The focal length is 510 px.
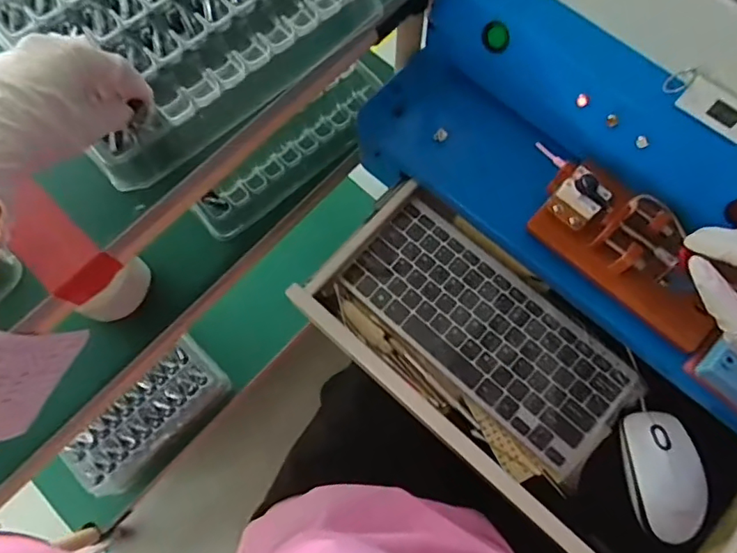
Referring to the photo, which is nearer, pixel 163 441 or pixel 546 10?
pixel 546 10

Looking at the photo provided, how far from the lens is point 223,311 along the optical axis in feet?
2.952

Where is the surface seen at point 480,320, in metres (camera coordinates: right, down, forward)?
(0.108, 0.042, 0.498)

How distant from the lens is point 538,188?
461 mm

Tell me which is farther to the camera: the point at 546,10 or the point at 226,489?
the point at 226,489

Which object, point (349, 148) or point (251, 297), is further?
point (251, 297)

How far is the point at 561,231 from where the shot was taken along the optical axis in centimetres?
44.0

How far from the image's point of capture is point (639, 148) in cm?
42.2

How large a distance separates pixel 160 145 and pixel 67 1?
5.03 inches

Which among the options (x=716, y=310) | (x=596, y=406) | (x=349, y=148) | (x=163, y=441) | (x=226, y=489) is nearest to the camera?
(x=716, y=310)

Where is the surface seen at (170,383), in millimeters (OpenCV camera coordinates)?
(-321, 173, 833)

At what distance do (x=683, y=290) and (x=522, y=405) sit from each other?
16.8cm

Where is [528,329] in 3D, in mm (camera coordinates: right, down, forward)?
(152, 50, 491)

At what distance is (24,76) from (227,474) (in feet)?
2.770

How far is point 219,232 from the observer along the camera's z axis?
1.831 feet

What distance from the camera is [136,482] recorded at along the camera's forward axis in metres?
0.850

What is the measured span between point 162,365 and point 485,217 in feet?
1.998

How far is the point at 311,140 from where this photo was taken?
0.572 meters

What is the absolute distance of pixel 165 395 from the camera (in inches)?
32.63

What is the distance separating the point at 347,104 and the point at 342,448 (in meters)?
0.374

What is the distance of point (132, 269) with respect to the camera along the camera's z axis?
0.521m

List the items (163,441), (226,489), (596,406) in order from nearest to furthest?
(596,406) < (163,441) < (226,489)

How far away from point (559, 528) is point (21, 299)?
44.8cm
